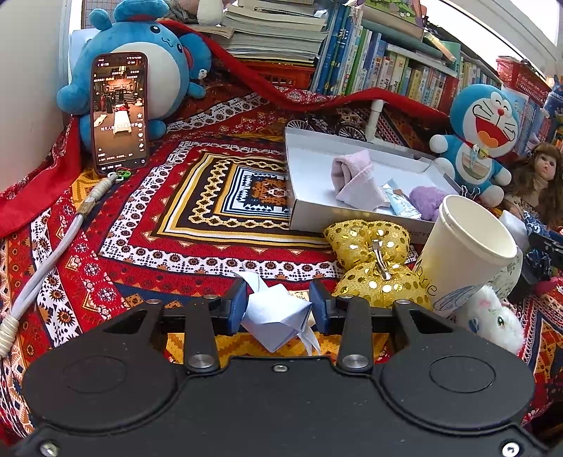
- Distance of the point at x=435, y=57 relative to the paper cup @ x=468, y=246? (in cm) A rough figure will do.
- 58 centimeters
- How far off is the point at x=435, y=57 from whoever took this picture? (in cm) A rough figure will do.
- 46 centimeters
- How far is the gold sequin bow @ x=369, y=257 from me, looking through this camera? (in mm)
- 202 millimeters
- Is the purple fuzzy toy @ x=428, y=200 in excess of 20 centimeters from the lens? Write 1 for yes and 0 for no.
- 1
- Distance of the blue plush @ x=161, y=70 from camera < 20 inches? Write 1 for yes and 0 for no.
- 1
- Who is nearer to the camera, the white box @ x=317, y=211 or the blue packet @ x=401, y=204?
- the white box
